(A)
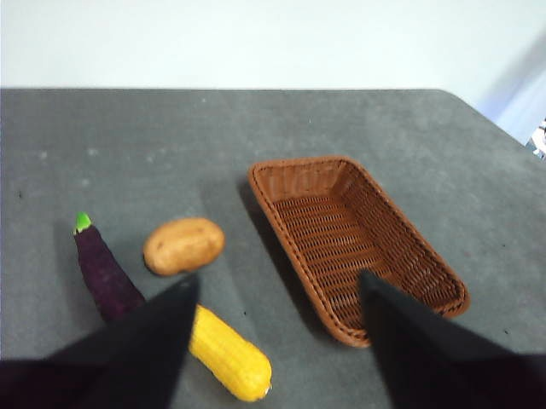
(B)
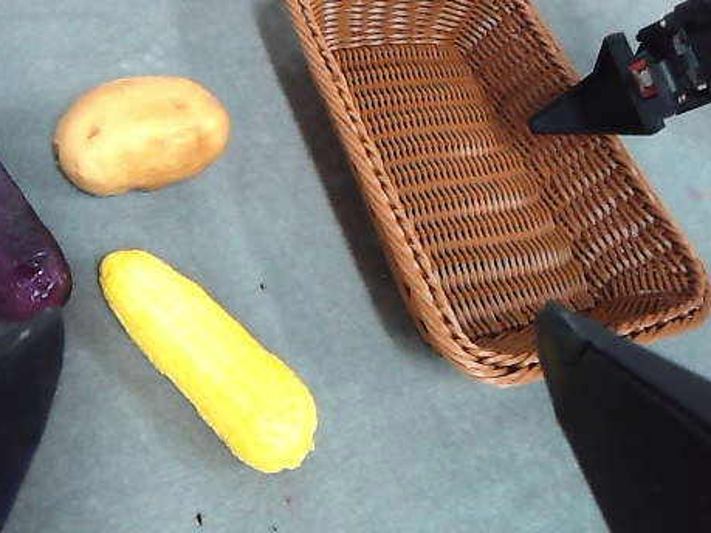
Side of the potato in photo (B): left.
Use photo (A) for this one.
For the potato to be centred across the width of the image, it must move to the right.
